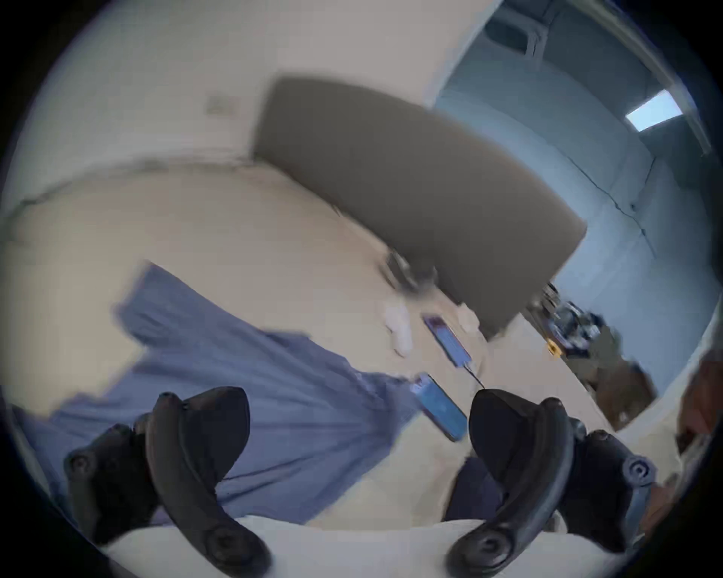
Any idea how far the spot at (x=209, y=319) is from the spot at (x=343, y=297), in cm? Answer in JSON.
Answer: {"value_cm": 29.0}
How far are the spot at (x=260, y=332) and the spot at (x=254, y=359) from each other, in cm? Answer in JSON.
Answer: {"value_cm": 5.1}
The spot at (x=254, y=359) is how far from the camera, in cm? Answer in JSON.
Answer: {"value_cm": 28.2}
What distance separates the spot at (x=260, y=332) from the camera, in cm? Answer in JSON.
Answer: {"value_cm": 31.9}
